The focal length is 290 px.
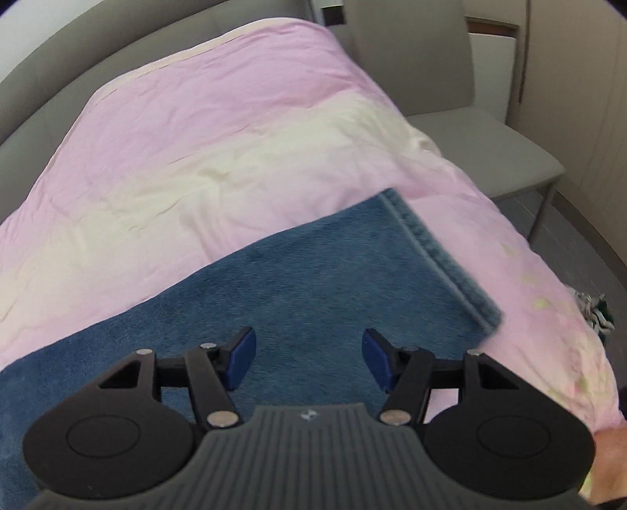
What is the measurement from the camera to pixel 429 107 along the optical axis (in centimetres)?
76.1

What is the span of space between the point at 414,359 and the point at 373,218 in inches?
7.70

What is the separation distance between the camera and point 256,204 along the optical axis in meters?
0.32

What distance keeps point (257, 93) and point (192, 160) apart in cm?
17.5

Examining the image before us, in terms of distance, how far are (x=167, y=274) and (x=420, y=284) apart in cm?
25.6

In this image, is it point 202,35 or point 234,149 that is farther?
point 202,35

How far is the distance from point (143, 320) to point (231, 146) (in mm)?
288

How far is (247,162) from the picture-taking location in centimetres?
37.7

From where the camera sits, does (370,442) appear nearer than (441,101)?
Yes

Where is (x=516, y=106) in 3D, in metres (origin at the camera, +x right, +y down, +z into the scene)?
(0.917, -0.678, 0.962)

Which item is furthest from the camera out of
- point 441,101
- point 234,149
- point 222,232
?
point 441,101

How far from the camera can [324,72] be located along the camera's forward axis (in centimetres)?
47.3

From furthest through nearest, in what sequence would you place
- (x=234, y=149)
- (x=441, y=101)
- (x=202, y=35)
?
1. (x=441, y=101)
2. (x=202, y=35)
3. (x=234, y=149)

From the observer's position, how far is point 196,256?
299 mm

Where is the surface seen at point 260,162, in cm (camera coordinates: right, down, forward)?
(-6.9, -12.1, 36.6)

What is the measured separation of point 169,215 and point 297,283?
21.9 centimetres

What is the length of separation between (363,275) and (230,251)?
13.6cm

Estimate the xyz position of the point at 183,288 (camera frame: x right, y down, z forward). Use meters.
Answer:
(-0.125, 0.031, 0.261)

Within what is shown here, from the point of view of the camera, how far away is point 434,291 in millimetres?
217

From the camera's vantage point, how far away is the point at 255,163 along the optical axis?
369mm

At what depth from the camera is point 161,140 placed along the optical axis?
1.497 ft

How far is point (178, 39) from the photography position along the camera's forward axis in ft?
2.04
